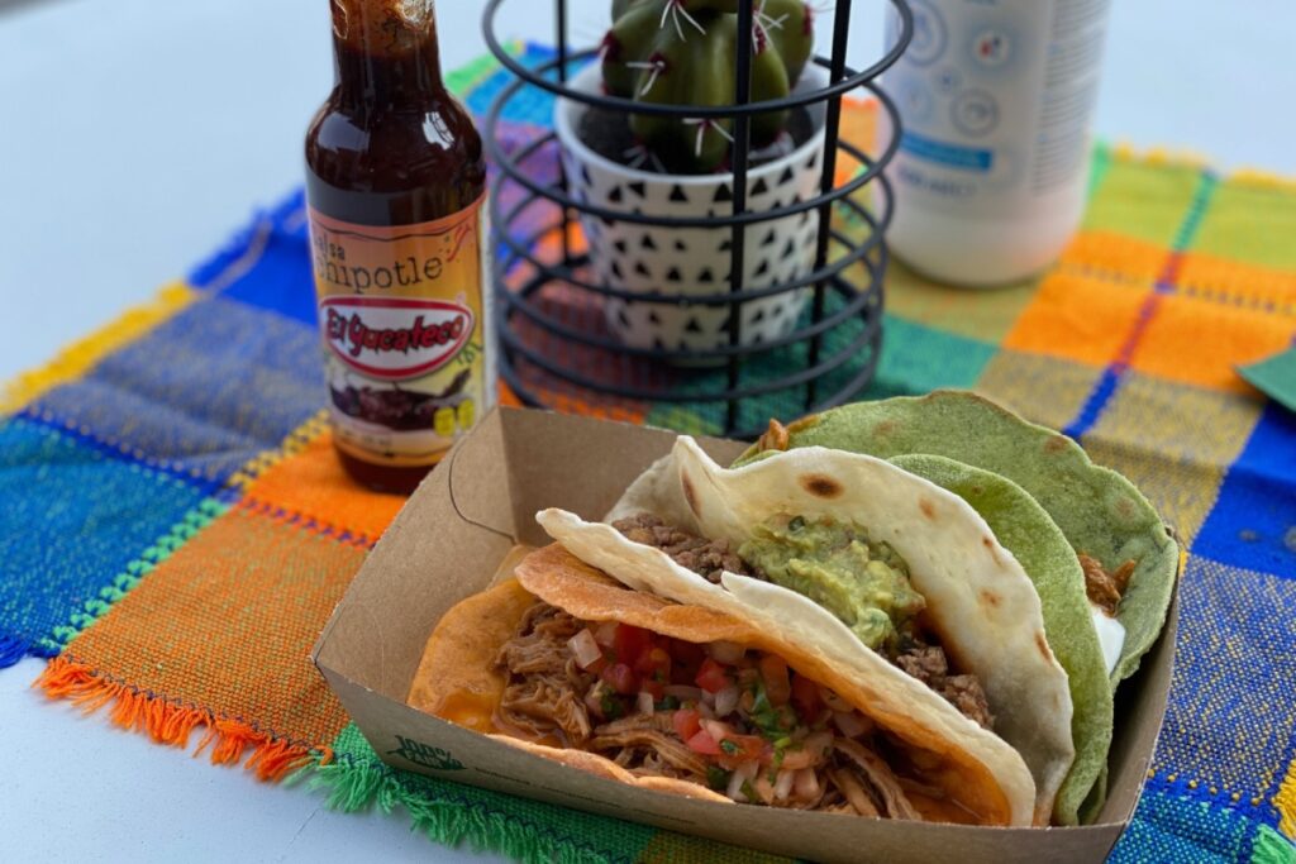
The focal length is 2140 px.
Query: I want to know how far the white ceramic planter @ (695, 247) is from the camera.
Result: Its depth is about 62.6cm.
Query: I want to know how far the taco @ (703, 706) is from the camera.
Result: Its depth is about 49.8cm.
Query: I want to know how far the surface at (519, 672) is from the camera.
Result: Its depth is about 51.9cm.
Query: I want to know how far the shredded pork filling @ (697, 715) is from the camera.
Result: Its depth is about 49.7cm.
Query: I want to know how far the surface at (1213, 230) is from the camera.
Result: Its depth is about 75.3cm.
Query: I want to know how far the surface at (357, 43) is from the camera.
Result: Its depth is about 53.6cm.
